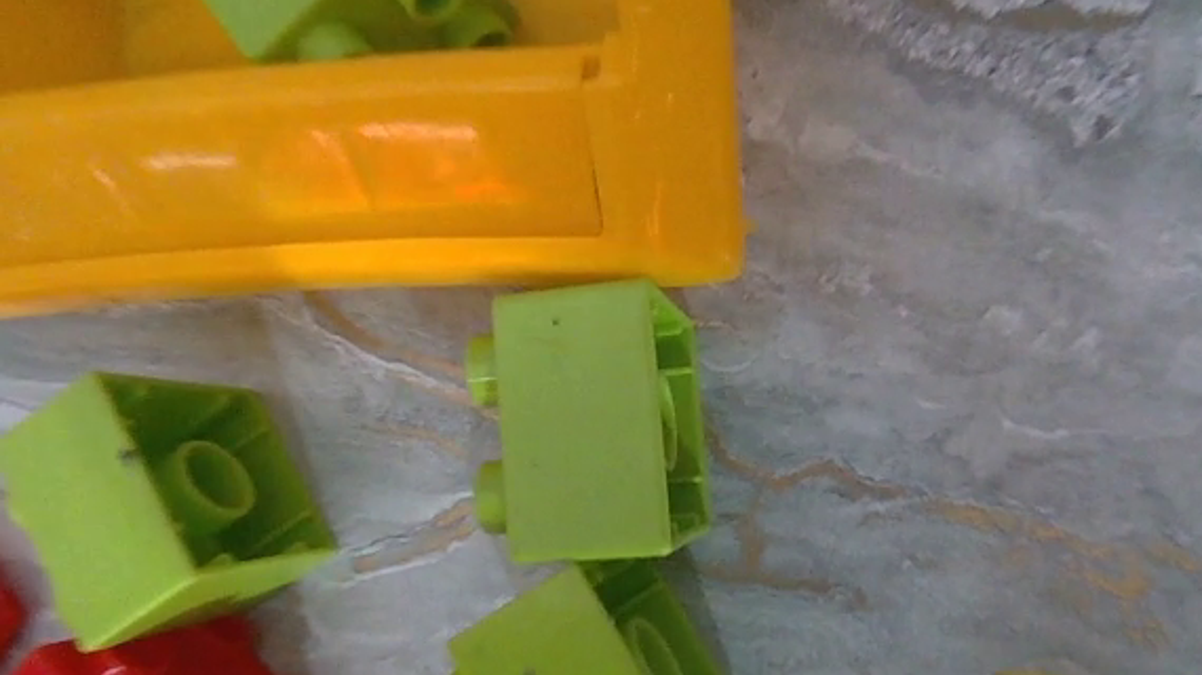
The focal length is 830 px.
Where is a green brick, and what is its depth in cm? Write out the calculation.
Pixel: (165, 509)
Endpoints: (95, 373), (215, 613)
Size in pixels = sqrt((215 - 95)^2 + (613 - 373)^2) = 268 px
Actual size: about 3.7 cm
Depth = focal length * actual size / size in pixels = 830 * 3.7 / 268 = 11.5 cm
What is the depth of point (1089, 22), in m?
0.12
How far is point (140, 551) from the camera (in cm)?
10.3
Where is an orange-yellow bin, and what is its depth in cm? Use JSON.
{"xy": [171, 167], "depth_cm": 9.5}
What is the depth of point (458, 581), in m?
0.13
